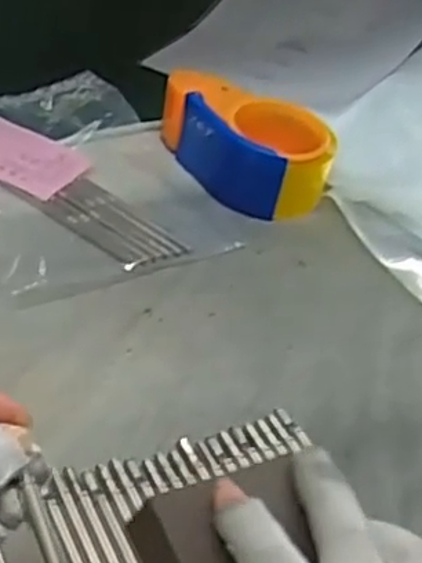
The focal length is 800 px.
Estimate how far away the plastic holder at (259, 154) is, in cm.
62.5
